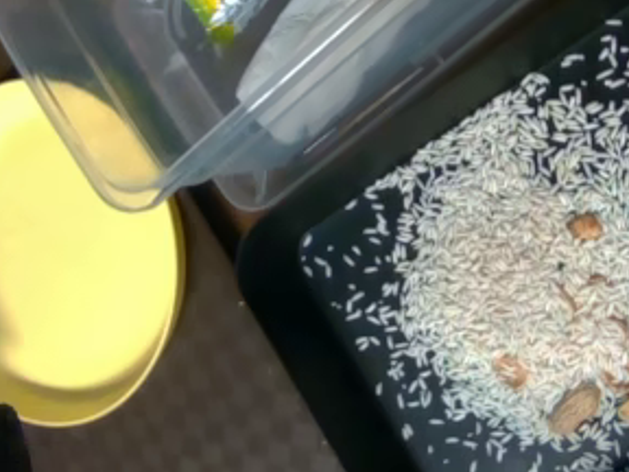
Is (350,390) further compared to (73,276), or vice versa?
(73,276)

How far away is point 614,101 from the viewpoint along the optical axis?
0.274 m

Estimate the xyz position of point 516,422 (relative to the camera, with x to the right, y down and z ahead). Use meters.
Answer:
(0.088, 0.081, 0.305)

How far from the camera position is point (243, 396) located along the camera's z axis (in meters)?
0.364

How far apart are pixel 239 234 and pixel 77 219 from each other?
101 mm

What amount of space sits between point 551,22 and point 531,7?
0.41 inches

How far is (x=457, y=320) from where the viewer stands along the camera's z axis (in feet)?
1.021

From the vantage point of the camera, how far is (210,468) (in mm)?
377

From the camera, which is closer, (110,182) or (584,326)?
(110,182)

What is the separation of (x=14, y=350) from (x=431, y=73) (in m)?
0.290

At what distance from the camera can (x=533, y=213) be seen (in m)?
0.291

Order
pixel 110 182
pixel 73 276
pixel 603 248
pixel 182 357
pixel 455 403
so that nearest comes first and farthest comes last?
1. pixel 110 182
2. pixel 603 248
3. pixel 455 403
4. pixel 182 357
5. pixel 73 276

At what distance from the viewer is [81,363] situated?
1.332ft

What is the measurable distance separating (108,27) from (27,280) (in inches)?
6.57

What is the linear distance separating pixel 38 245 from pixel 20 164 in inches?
1.83

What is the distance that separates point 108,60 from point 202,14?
52 mm

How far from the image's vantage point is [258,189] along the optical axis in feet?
1.136

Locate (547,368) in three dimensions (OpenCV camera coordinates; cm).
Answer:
(9.9, 5.6, 29.6)

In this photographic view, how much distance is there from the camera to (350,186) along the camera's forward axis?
0.327 m

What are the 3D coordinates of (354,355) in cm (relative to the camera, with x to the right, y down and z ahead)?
(2.0, 5.6, 33.6)

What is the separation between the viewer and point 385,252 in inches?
12.74

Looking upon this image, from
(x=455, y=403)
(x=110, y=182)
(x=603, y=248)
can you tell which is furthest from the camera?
(x=455, y=403)

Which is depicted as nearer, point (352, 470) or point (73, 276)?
point (352, 470)
